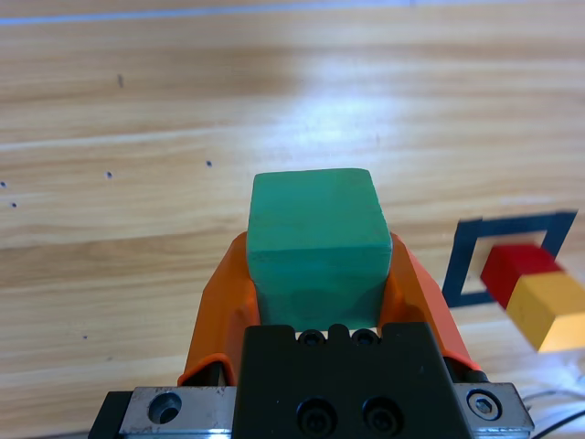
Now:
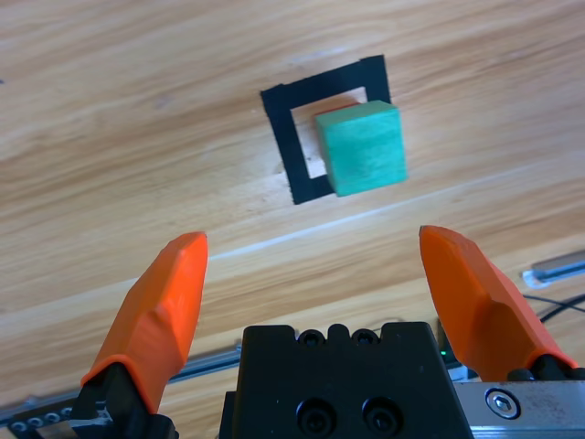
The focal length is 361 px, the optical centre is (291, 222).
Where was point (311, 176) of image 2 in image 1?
[462, 291]
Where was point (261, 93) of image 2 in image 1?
[459, 222]
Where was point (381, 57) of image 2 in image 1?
[574, 213]
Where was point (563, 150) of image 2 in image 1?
out of view
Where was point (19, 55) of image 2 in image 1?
[244, 144]
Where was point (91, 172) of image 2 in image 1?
hidden
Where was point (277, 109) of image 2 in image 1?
[466, 236]
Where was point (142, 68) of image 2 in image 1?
hidden
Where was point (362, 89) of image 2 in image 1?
[544, 232]
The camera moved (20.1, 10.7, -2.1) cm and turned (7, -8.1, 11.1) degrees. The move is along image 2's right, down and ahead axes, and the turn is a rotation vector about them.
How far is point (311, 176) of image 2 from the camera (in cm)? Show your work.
Match in image 1: (462, 291)
Lens distortion: small
Corrected for the turn = (462, 291) rotated by (-7, 8.1, -11.1) degrees = (551, 302)
Disparity in x = 551 - 311 = 240 px
Pixels from centre = 551 - 291 = 260 px
Depth = (focal length * move right - pixels from centre * move ahead) / disparity = (361 * 20.1 - 260 * (-2.1)) / 240 = (7256.1 - (-546)) / 240 = 7802.1 / 240 = 32.5 cm
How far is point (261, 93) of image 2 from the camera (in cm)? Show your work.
Match in image 1: (459, 222)
Lens distortion: small
Corrected for the turn = (459, 222) rotated by (-7, 8.1, -11.1) degrees = (527, 227)
Disparity in x = 527 - 261 = 266 px
Pixels from centre = 527 - 291 = 236 px
Depth = (focal length * move right - pixels from centre * move ahead) / disparity = (361 * 20.1 - 236 * (-2.1)) / 266 = (7256.1 - (-495.6)) / 266 = 7751.7 / 266 = 29.1 cm
